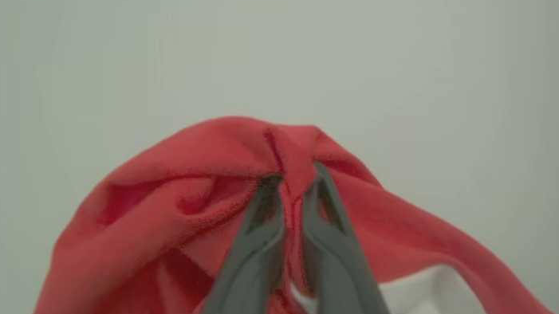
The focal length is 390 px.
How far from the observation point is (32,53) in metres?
0.357

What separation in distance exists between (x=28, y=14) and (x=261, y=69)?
0.227m

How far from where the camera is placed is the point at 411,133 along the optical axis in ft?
1.561

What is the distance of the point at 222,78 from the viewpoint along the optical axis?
40.4cm

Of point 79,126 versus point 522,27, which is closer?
point 79,126

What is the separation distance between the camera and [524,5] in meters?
0.511

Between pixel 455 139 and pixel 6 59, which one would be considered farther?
pixel 455 139

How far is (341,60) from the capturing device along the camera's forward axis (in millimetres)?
441

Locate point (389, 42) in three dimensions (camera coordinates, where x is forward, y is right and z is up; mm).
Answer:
(455, 130, 136)

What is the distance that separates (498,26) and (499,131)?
141mm

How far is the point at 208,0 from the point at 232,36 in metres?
0.044

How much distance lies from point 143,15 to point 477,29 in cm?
40.5

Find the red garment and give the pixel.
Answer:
[127,244]

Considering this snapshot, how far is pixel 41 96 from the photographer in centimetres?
35.3

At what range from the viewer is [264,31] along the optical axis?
0.418 metres

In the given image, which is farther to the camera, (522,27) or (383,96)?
(522,27)

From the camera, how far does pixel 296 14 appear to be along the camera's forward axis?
1.399ft

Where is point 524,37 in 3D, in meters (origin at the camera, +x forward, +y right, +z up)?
(0.515, 0.336, 0.164)
